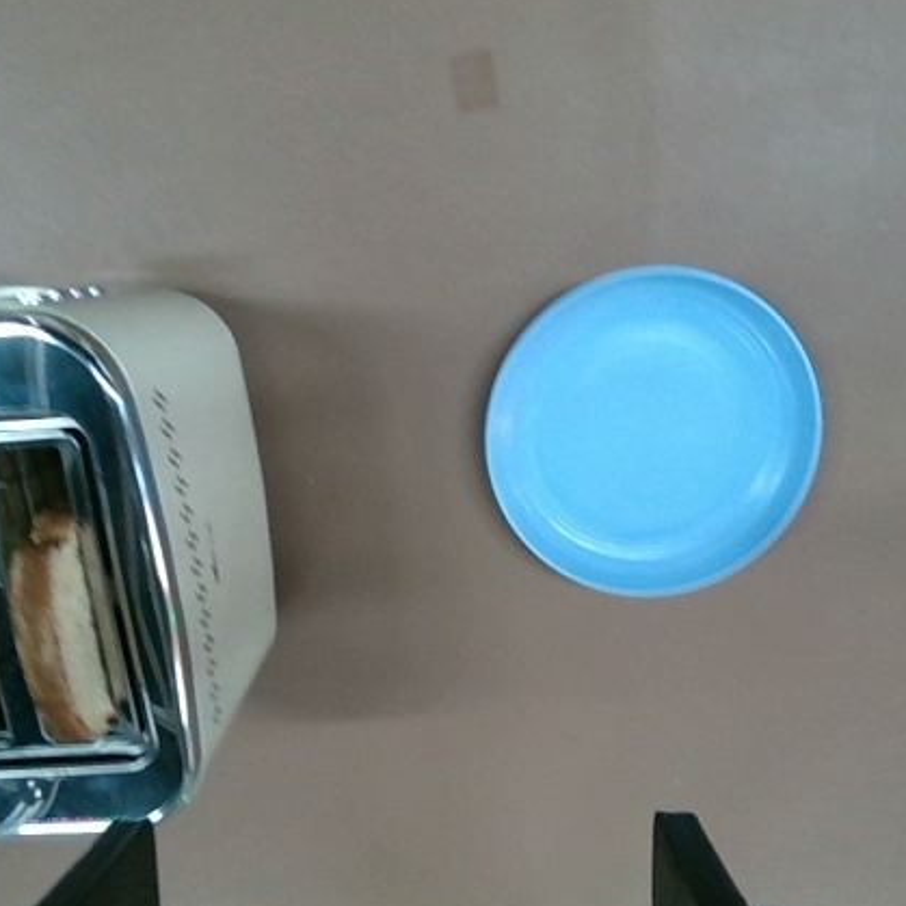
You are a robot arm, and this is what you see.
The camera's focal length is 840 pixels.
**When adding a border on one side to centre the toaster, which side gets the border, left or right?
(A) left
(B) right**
(A) left

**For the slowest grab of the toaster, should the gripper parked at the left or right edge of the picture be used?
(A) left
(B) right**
(B) right

